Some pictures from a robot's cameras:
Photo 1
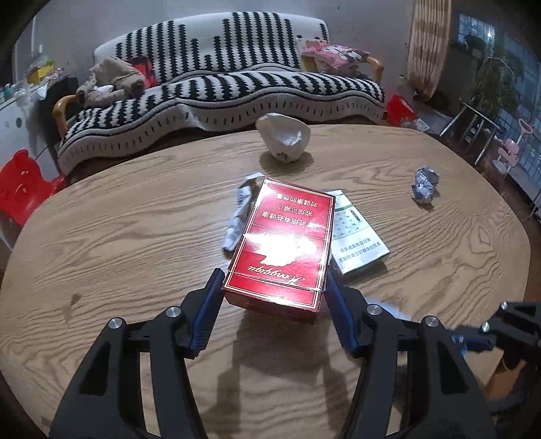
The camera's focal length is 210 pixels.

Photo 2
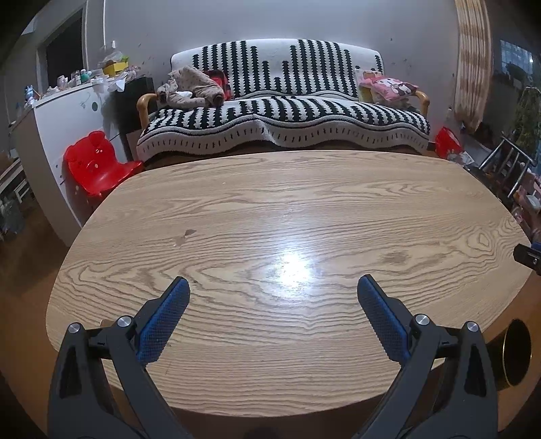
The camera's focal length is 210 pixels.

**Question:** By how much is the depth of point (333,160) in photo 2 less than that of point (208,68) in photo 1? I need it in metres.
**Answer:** 0.442

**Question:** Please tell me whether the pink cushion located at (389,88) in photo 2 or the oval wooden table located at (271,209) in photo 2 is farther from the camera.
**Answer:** pink cushion

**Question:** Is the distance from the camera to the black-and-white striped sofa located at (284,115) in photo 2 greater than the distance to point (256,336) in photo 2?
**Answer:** Yes

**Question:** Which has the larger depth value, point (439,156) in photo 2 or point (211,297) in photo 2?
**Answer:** point (439,156) in photo 2

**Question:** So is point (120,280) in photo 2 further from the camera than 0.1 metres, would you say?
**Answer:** Yes

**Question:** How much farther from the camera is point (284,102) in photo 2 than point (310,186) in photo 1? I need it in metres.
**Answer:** 0.692

